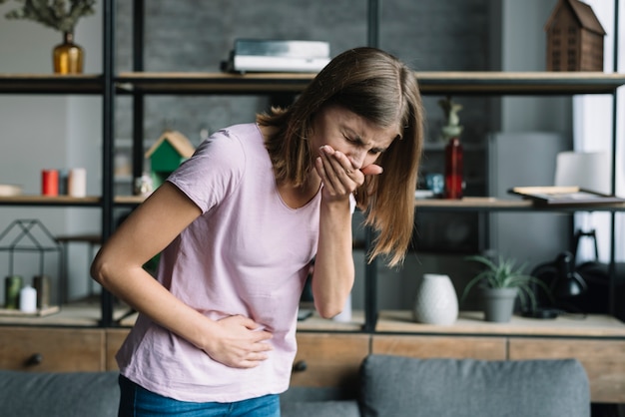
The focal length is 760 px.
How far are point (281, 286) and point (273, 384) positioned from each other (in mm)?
191

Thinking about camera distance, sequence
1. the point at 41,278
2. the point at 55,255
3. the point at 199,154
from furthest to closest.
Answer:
the point at 55,255 → the point at 41,278 → the point at 199,154

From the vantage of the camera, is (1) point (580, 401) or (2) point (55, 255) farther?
(2) point (55, 255)

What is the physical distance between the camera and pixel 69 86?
274 cm

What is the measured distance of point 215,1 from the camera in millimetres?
6375

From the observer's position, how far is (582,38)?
2600 mm

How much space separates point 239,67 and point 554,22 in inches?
43.8

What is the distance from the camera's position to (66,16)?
2812 millimetres

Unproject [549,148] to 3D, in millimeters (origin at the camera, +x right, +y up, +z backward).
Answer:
(1435, 366, -4625)

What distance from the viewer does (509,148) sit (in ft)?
15.3

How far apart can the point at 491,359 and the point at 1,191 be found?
5.93 ft

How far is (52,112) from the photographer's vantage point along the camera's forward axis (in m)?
5.90

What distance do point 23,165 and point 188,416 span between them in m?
4.98

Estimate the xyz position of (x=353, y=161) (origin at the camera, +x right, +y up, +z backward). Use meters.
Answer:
(0.07, 0.08, -1.29)

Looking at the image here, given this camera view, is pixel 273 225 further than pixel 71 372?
No

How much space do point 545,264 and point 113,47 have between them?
6.10 ft

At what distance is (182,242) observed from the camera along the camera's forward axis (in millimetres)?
1316

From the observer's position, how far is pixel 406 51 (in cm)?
625

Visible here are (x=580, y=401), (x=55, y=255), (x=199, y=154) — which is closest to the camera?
(x=199, y=154)

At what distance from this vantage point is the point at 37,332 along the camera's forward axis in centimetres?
262

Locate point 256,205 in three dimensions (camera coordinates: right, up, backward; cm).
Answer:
(-10, 1, -130)

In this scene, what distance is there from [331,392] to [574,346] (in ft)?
2.67

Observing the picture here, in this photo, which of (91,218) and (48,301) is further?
(91,218)
